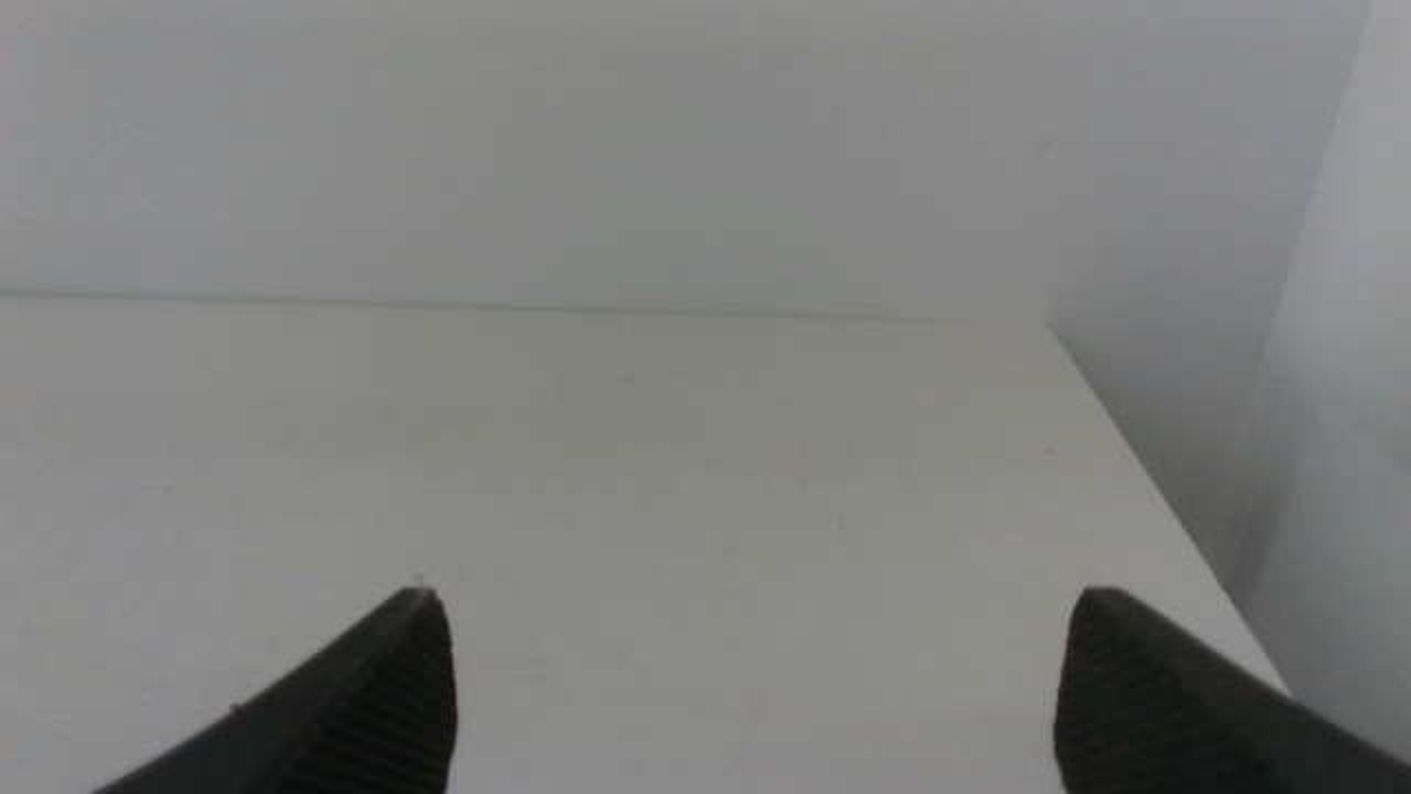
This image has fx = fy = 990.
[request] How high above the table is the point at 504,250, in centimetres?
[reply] 4.2
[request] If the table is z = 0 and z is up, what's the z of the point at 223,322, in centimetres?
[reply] 0.0
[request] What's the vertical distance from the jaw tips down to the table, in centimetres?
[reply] 17.1
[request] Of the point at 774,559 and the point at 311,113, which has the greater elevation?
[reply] point at 311,113
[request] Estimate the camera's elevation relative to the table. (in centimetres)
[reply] 25.5
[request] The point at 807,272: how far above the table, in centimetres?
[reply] 3.3
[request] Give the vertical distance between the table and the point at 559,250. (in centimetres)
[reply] 4.3
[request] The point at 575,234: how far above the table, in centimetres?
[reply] 5.4
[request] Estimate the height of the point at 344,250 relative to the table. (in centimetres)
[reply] 3.8
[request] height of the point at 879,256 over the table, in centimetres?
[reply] 4.5
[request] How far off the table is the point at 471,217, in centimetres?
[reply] 6.3
